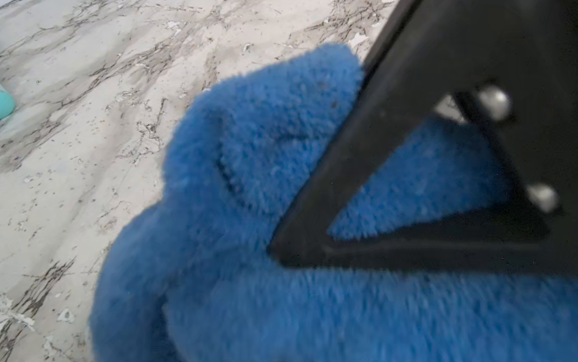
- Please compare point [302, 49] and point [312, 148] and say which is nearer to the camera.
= point [312, 148]
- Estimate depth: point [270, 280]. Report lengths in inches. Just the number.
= 3.1
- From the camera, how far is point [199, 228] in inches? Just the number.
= 3.2
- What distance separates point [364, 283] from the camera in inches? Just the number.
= 3.1
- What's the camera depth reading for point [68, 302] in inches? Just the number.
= 8.4
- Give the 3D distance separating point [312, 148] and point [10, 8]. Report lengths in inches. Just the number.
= 19.5
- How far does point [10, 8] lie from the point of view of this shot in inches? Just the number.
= 16.4
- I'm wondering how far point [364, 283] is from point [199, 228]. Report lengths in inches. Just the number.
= 1.5
